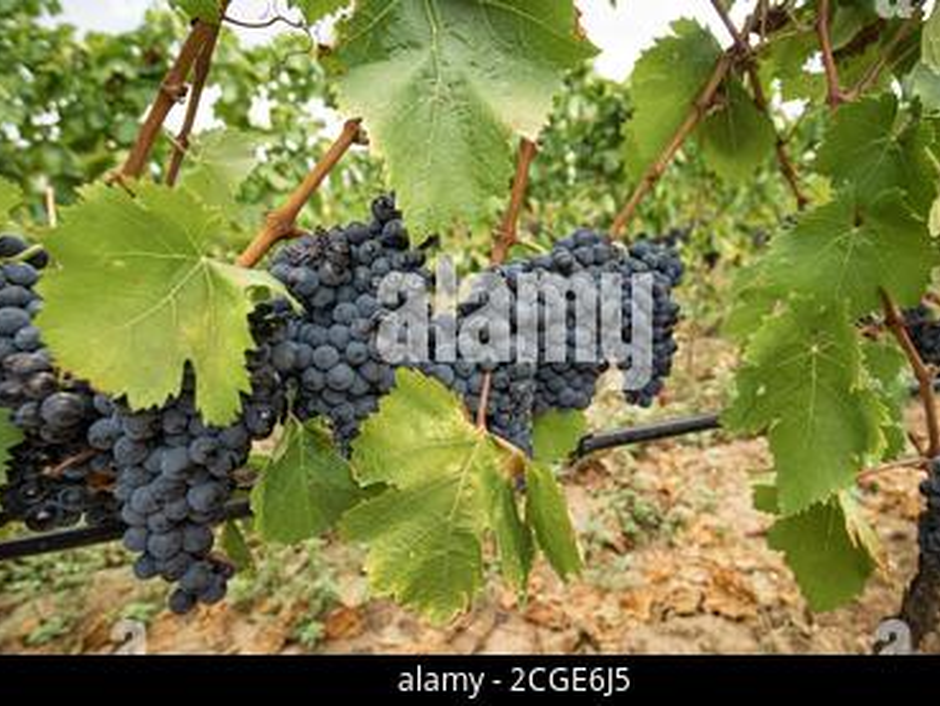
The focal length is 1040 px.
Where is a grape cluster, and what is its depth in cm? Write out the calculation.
Pixel: (187, 475)
Opposite edges: (146, 579), (263, 307)
Span in the image = √((263 − 146)² + (579 − 307)²) = 296 px
True span ≈ 15.0 cm
Depth = focal length × true span / span in the image = 1040 × 15.0 / 296 = 52.7 cm
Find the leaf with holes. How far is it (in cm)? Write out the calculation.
Pixel: (149, 299)
Opposite edges: (70, 210), (238, 411)
Span in the image = √((238 − 70)² + (411 − 210)²) = 262 px
True span ≈ 12.5 cm
Depth = focal length × true span / span in the image = 1040 × 12.5 / 262 = 49.6 cm
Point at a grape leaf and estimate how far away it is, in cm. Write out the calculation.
Pixel: (431, 500)
Opposite edges: (411, 370), (452, 615)
Span in the image = √((452 − 411)² + (615 − 370)²) = 248 px
True span ≈ 13.5 cm
Depth = focal length × true span / span in the image = 1040 × 13.5 / 248 = 56.6 cm
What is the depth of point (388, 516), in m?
0.566
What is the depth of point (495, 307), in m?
0.570
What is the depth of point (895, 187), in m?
0.647
